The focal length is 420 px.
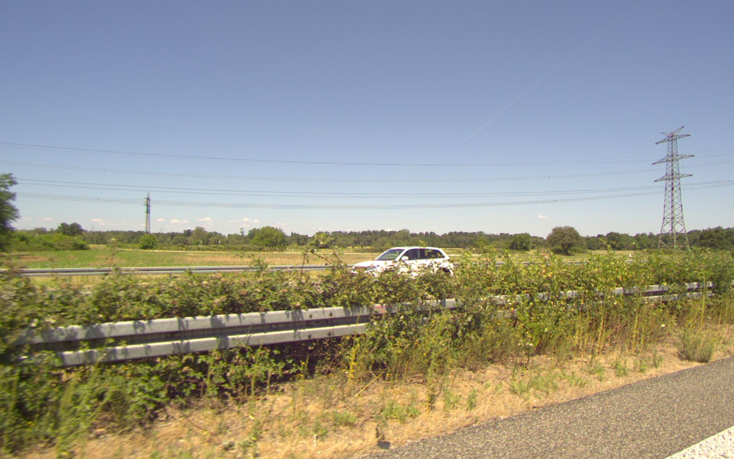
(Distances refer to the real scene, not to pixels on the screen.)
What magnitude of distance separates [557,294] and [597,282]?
1.03 m

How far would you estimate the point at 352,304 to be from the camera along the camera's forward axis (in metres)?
4.48

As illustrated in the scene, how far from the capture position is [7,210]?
2204 inches

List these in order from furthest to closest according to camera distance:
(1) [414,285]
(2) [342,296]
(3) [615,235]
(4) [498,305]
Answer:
1. (3) [615,235]
2. (4) [498,305]
3. (1) [414,285]
4. (2) [342,296]

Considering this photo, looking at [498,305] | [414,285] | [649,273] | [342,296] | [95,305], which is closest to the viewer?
[95,305]

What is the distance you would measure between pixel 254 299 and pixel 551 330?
384 cm

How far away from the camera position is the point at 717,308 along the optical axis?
8.26 meters

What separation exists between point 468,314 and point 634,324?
3049 mm

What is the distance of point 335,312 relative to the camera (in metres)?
4.35

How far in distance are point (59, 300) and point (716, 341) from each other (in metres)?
8.17

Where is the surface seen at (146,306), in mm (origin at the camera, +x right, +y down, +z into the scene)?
(-1857, 621, 3556)

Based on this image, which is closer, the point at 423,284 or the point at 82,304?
the point at 82,304

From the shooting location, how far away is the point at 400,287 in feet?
15.5

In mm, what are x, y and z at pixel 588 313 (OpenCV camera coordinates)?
(3105, 1136, 5957)

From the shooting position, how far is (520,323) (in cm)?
557

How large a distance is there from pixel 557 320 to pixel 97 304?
527 cm

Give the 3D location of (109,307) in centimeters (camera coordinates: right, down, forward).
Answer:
(-212, 62, 348)

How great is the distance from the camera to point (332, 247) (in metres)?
4.76

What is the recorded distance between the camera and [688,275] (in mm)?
8409

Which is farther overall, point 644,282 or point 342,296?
point 644,282

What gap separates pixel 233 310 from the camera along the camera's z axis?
3821 mm

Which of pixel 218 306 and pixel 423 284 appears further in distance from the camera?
pixel 423 284

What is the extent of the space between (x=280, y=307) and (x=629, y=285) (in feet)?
19.8
